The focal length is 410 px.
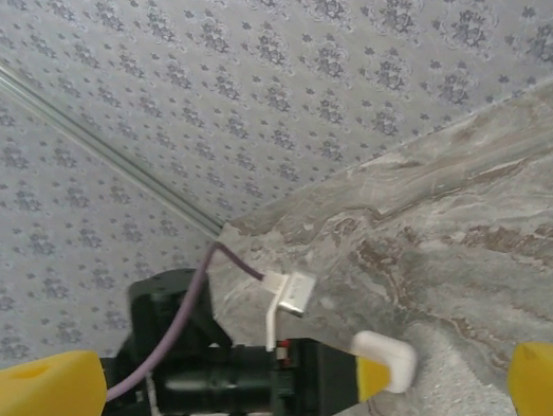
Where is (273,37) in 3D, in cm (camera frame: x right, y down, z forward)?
(-0.4, -23.7, 57.7)

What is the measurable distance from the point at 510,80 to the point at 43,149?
84.2cm

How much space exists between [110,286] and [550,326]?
78.8 centimetres

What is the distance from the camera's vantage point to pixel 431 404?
343mm

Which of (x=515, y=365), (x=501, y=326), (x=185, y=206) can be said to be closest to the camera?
(x=515, y=365)

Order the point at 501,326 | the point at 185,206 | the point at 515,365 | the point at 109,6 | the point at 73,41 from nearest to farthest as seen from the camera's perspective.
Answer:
the point at 515,365 < the point at 501,326 < the point at 109,6 < the point at 73,41 < the point at 185,206

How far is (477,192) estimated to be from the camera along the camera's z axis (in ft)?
1.469

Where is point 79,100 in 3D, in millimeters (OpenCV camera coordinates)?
(-389, -214, 842)

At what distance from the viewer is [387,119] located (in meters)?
0.616

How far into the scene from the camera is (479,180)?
456 mm

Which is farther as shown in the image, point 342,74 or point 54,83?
point 54,83

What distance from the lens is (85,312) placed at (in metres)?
0.821

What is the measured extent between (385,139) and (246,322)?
363 mm

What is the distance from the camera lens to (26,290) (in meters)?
0.773

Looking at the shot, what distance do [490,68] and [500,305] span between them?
309mm

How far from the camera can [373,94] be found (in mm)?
591

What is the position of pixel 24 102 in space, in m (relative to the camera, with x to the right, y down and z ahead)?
(-0.503, -0.212, 0.854)

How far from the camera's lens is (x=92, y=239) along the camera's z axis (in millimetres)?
868

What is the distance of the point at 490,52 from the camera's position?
48.5 cm

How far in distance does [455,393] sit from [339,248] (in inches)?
10.73

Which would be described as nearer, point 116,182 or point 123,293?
point 123,293

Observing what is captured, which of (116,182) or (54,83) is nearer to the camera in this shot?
(54,83)

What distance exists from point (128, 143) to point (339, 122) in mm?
487
